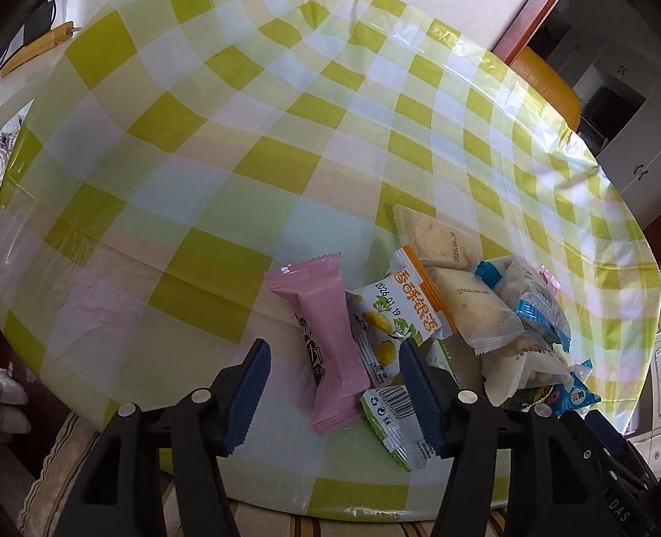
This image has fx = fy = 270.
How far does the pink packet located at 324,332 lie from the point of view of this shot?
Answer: Maybe 11.7 cm.
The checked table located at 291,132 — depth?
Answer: Maybe 22.6 cm.
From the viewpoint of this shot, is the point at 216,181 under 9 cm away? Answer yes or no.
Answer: no
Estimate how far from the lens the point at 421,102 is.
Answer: It's about 33.6 cm away.
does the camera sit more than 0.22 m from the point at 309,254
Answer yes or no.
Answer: no
